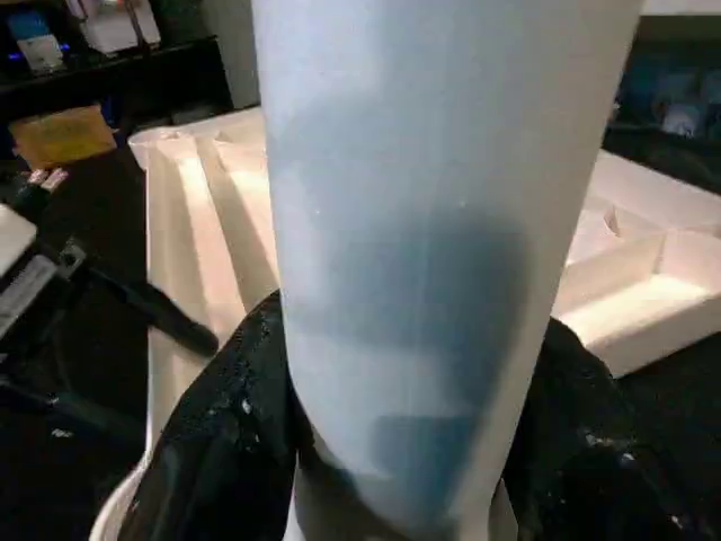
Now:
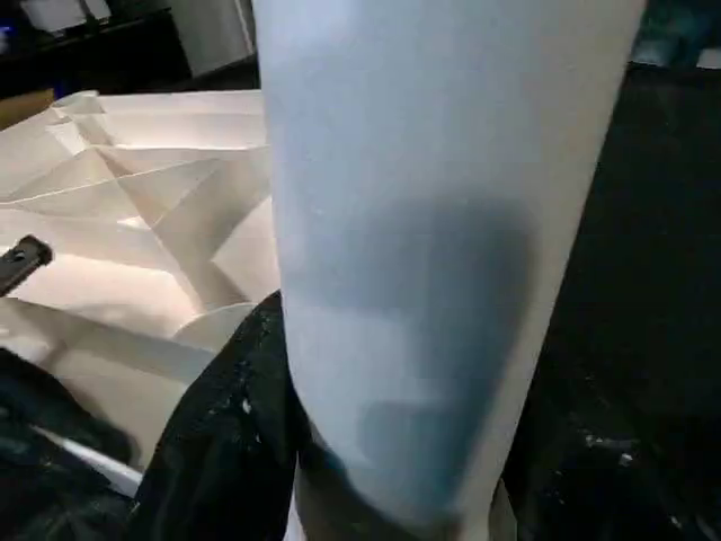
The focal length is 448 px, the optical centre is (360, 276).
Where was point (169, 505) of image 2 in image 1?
on the gripper
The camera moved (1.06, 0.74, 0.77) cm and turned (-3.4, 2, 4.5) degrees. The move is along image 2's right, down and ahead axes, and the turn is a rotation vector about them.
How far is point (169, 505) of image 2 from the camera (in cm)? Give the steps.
In image 1: it moves with the camera, so can't triangulate
Depth: about 5.1 cm
